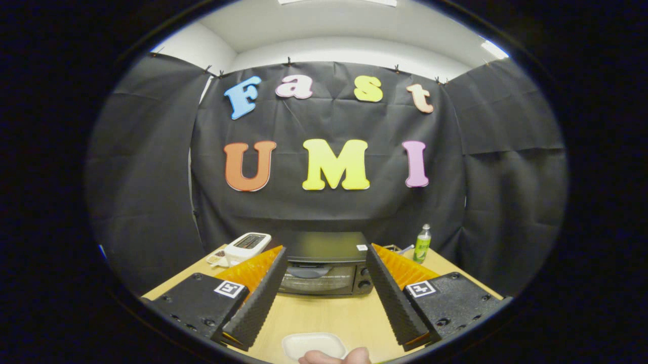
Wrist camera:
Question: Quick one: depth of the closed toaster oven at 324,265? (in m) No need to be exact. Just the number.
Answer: 0.38

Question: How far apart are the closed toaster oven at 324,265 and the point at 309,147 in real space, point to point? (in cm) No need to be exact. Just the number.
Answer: 69

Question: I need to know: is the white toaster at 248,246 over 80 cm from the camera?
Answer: no

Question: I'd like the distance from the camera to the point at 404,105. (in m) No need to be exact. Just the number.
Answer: 0.90

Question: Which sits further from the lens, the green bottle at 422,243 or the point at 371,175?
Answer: point at 371,175

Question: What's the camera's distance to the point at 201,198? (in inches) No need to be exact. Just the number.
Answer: 31

